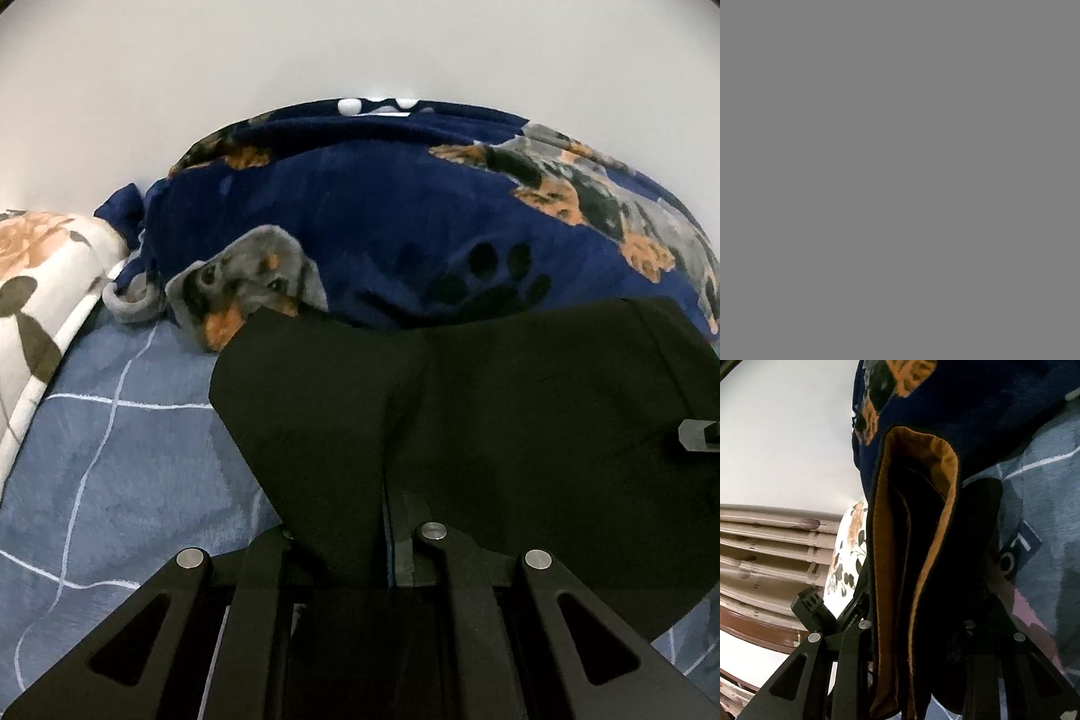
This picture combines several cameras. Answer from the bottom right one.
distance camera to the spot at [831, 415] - 28 centimeters
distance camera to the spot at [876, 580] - 7 centimeters
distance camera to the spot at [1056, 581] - 6 centimeters
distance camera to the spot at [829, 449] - 41 centimeters
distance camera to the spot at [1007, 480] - 10 centimeters
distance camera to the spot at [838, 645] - 7 centimeters
